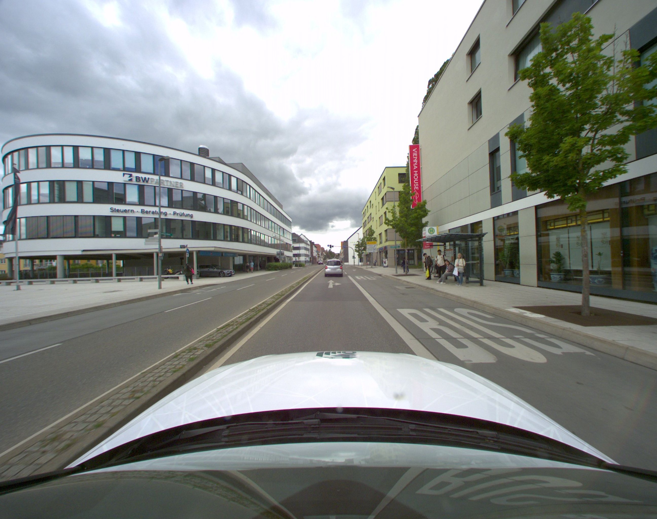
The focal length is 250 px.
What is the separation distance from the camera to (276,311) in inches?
292

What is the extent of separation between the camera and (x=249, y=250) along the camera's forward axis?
39.8 metres

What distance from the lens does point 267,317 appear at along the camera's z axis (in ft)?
21.3

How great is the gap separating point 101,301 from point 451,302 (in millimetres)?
14447

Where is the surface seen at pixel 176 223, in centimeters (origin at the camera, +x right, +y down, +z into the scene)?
(-2163, -465, 3391)

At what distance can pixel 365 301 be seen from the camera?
888 centimetres

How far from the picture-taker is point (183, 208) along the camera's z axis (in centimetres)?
3018

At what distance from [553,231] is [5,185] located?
5001cm

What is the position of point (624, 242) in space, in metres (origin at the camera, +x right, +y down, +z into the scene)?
(8.71, -0.45, 7.34)

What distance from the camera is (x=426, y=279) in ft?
51.1

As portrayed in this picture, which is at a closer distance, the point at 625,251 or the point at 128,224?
the point at 625,251

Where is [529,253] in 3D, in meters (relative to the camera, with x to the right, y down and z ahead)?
(8.54, -0.18, 10.71)

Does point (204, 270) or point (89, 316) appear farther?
point (204, 270)

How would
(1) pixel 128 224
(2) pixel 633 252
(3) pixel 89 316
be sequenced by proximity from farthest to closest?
1. (1) pixel 128 224
2. (3) pixel 89 316
3. (2) pixel 633 252

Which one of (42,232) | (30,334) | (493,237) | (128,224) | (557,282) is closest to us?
(30,334)

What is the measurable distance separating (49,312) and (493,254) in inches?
747

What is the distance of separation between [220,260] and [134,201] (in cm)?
1164

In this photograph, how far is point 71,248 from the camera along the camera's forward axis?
84.8ft

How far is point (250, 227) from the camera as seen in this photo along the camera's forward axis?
132ft

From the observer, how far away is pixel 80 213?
26018mm

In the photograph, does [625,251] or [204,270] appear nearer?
[625,251]

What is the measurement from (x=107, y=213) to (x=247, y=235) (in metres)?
16.9

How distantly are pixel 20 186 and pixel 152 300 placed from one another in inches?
662
